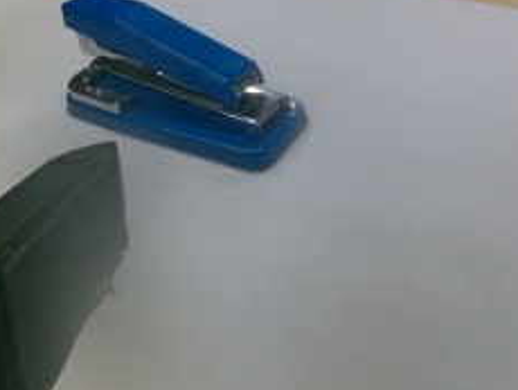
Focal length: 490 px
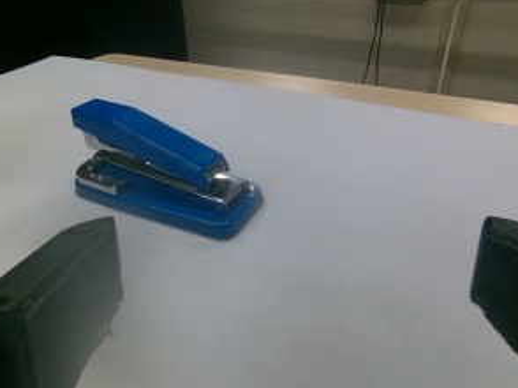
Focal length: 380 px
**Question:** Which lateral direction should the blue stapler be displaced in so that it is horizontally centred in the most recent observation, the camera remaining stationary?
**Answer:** Right.

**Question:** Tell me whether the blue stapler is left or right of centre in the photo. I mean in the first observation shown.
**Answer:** Left.

